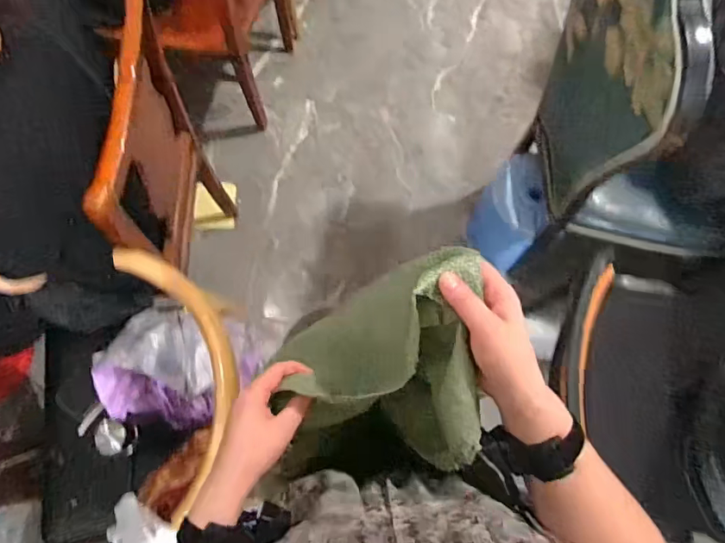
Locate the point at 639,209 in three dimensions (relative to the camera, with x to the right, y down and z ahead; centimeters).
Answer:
(67.7, -15.3, 123.3)

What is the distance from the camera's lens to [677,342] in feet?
3.813

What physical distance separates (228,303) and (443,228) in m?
0.770

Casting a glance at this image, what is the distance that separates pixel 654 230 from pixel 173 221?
115.5cm

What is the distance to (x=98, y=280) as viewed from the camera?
110.0 centimetres

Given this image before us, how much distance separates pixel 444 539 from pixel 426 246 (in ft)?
4.706

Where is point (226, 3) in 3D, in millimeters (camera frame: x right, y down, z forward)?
(-320, -631, 1189)

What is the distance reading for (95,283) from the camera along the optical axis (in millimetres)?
1095

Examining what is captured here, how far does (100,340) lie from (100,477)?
0.288 meters

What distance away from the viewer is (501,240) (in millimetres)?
1503

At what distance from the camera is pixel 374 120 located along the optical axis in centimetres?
188.5

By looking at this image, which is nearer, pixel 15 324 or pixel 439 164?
pixel 15 324

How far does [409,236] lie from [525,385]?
1.351 meters

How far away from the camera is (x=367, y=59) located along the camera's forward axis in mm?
2092

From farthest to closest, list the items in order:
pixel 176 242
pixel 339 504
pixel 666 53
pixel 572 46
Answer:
pixel 176 242 → pixel 572 46 → pixel 666 53 → pixel 339 504

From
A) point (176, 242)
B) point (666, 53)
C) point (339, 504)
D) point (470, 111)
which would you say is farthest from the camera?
point (470, 111)

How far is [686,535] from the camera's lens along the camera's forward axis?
1.119 m

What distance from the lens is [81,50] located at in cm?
144.9

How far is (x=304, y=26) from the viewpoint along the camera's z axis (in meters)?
1.981

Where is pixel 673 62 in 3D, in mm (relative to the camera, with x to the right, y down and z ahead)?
(403, -271, 654)

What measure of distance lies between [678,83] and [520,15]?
5.525ft

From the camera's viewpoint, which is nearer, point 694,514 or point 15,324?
point 694,514

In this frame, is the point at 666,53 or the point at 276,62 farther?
the point at 276,62
